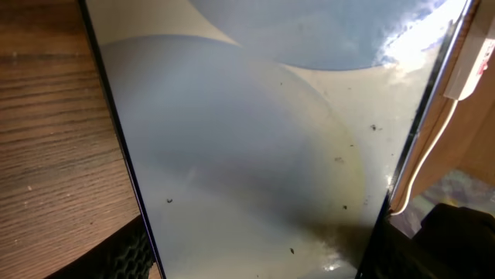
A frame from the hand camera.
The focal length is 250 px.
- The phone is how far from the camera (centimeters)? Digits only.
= 6.1
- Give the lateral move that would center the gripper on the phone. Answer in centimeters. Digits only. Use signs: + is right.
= 0.6
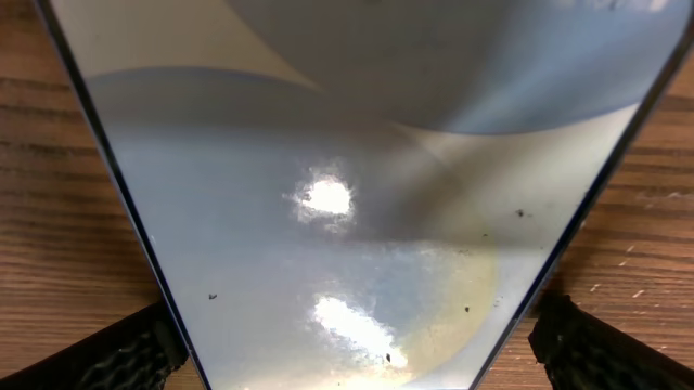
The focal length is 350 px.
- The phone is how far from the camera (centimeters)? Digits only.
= 5.8
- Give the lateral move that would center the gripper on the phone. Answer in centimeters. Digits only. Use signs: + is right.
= 0.3
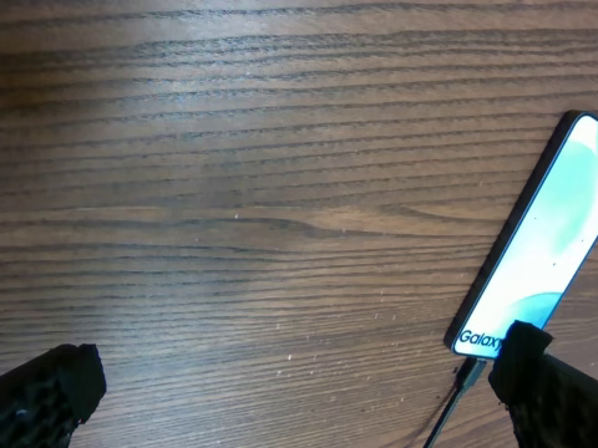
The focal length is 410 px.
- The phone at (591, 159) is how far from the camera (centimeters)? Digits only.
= 22.9
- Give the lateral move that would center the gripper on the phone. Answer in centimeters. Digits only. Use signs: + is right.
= 17.6
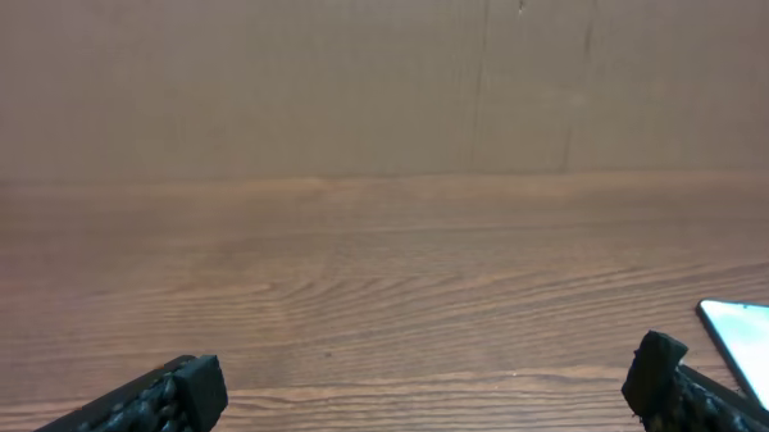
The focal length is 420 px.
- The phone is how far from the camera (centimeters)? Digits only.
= 31.8
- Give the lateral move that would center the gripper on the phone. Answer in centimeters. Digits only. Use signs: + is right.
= 27.5
